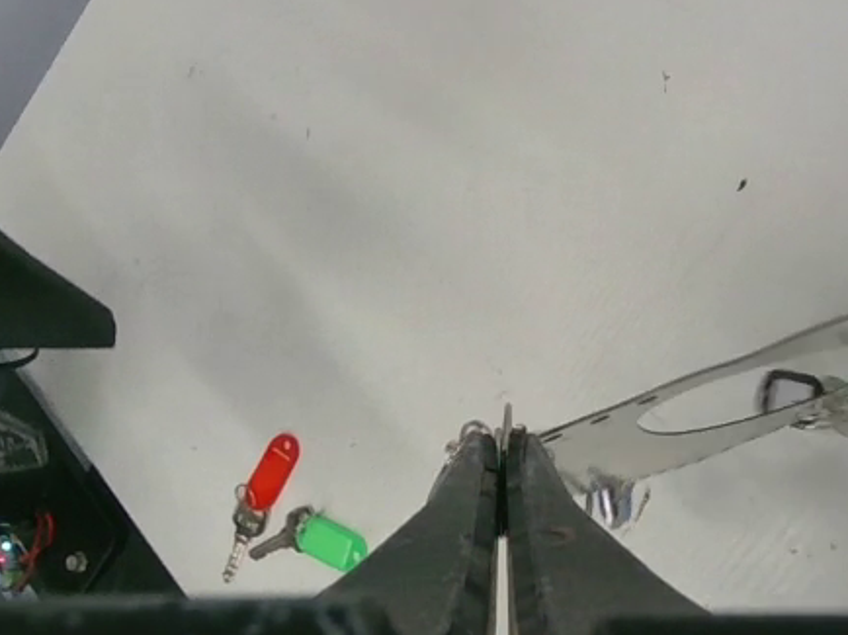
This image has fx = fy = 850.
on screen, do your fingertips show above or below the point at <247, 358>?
below
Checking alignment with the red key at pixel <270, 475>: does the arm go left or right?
left
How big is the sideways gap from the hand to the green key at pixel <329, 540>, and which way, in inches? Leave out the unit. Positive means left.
+4
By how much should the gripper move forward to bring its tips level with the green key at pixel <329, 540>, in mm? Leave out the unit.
138
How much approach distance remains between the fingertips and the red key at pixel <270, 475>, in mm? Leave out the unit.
180
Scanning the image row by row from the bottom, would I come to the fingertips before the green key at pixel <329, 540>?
no
